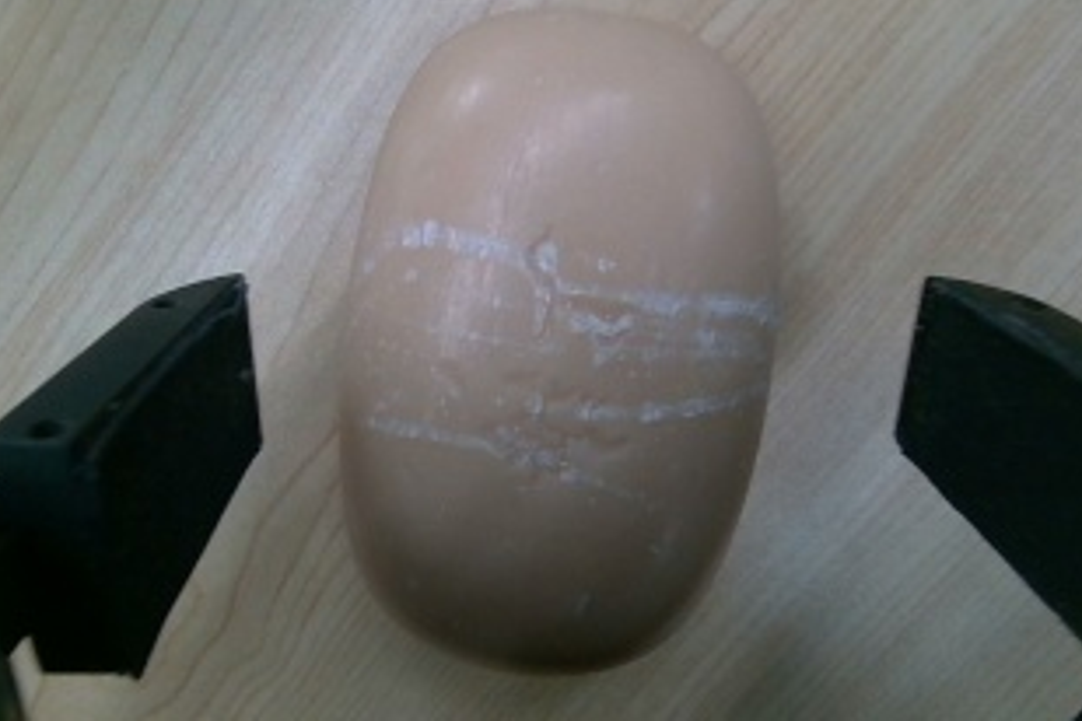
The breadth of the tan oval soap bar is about 55 mm.
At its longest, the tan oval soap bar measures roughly 89 mm.
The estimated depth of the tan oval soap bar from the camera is 94 mm.
